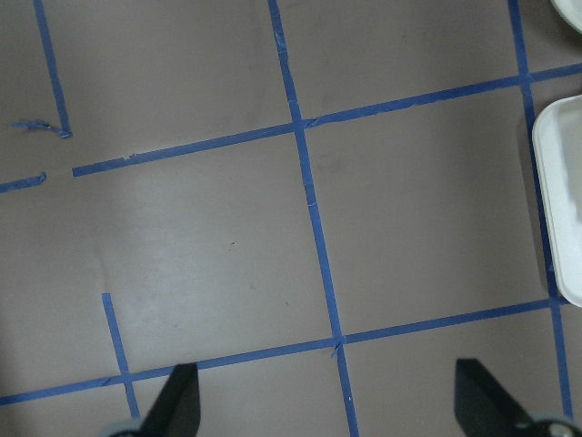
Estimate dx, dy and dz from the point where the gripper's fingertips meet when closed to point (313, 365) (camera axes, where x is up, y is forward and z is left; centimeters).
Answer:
(-10.9, 31.6, -0.8)

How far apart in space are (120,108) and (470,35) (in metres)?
0.375

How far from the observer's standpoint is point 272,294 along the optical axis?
0.468 metres

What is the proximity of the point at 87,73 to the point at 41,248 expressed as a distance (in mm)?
199

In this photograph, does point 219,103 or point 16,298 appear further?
point 16,298

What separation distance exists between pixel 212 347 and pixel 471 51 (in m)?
0.424

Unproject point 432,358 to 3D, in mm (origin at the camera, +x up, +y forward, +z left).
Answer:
(-160, 470, -152)

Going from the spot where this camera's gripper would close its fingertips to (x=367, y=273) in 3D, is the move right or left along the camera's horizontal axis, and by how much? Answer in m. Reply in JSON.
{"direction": "right", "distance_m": 0.068}

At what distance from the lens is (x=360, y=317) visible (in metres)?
0.468

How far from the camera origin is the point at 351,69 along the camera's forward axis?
0.439 meters

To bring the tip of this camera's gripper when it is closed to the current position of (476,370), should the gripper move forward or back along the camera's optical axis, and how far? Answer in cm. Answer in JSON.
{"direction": "back", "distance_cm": 2.5}

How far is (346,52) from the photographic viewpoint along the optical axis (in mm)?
437

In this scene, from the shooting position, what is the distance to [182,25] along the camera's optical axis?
0.440 metres

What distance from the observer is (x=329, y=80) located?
17.36 inches

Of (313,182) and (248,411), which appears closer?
(313,182)

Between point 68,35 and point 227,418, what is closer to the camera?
point 68,35

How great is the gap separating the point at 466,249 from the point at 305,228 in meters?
0.177

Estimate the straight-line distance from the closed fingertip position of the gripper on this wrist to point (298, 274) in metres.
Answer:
0.305

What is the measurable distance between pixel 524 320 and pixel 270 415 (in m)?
0.304

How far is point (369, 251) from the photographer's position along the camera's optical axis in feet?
1.507

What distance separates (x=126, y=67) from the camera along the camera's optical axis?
17.56 inches

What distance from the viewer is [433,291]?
46.2 cm

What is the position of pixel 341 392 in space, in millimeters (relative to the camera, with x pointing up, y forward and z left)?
(-201, 478, -51)

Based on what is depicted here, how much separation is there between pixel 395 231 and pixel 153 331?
29.3 cm

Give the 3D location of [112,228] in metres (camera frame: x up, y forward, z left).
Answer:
(-0.014, 0.464, 0.203)
